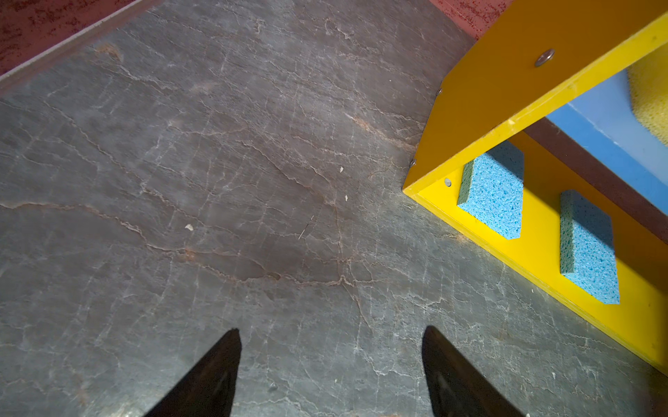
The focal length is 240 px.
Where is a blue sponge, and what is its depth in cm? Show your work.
Pixel: (588, 262)
Edges: (580, 194), (591, 295)
Size in pixels = √((591 - 580)² + (295 - 194)²) = 102 px
Real size ≈ 12.4 cm
Distance = focal length · real size / size in pixels = 240 · 12.4 / 102 = 29.2 cm
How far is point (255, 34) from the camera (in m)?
0.260
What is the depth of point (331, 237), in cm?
21.8
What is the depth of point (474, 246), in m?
0.270
